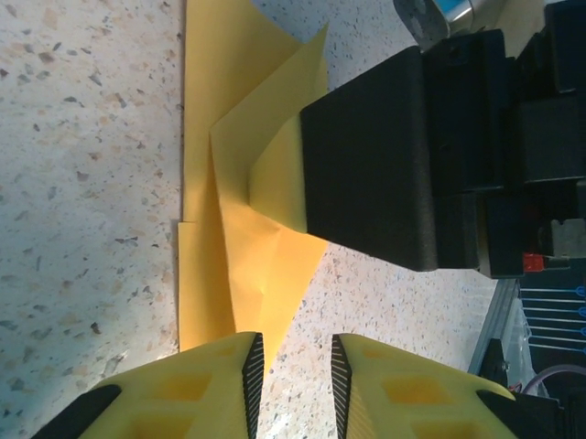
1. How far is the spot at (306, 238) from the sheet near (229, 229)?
4.7 cm.
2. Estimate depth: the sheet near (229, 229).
13.9 cm.
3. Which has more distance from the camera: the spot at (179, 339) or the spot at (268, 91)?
The spot at (268, 91).
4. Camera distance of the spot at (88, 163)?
10.2 cm.
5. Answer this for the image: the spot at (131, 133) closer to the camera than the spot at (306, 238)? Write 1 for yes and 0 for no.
1
